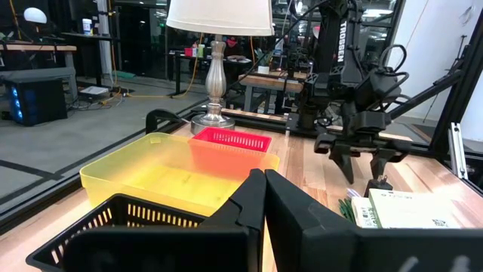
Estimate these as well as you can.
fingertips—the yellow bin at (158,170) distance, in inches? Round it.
16
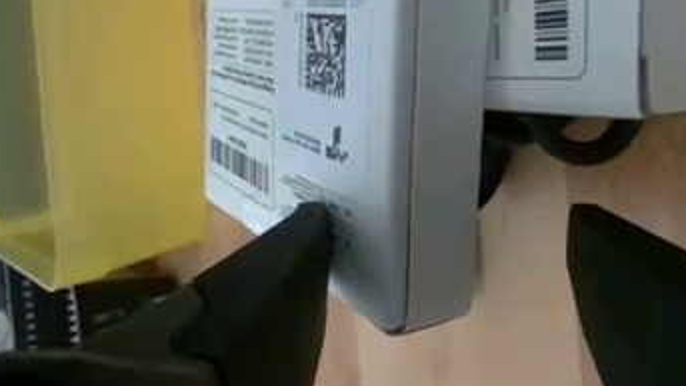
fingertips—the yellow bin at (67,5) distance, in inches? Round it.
9
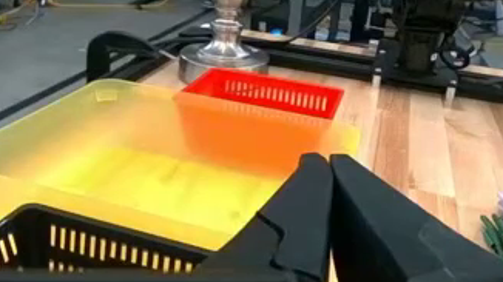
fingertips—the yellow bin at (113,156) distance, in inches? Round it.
16
